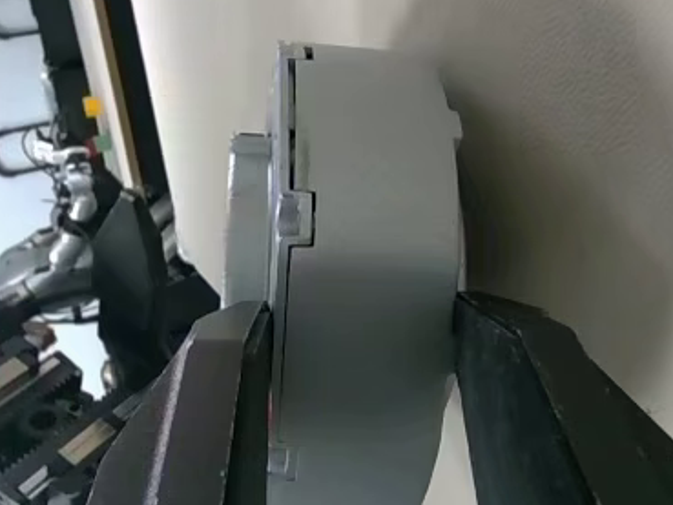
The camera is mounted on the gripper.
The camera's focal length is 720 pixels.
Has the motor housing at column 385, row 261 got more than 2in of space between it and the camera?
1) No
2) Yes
2
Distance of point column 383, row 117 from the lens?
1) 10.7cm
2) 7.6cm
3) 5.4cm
1
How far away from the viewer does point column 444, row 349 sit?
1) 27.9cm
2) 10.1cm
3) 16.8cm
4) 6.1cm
2
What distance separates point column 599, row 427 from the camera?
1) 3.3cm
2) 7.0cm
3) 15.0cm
2
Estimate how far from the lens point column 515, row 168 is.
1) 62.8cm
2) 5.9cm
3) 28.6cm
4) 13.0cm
4
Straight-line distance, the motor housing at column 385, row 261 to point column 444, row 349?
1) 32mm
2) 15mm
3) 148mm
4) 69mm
2
